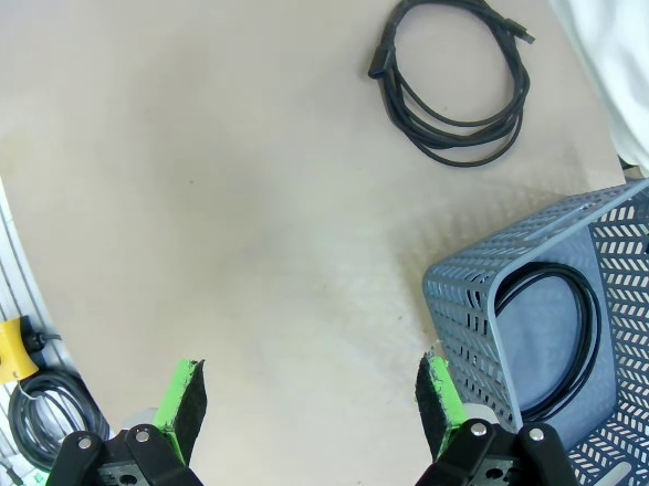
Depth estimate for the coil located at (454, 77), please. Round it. 13 inches.
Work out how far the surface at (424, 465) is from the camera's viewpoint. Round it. 13 inches.
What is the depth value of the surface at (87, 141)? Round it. 11 inches.
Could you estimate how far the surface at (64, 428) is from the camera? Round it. 16 inches.
